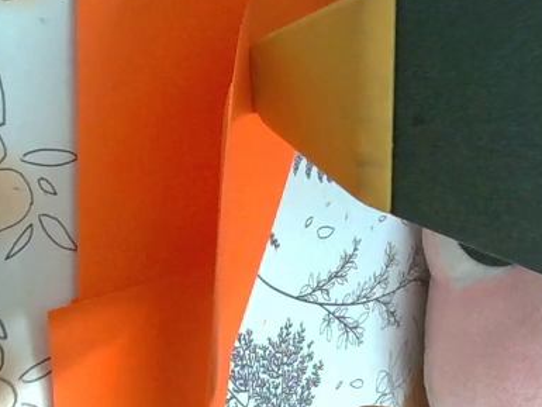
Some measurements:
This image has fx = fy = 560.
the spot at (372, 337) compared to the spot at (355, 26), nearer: the spot at (355, 26)
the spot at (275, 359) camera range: 15.8cm
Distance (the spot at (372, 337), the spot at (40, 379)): 12.4cm
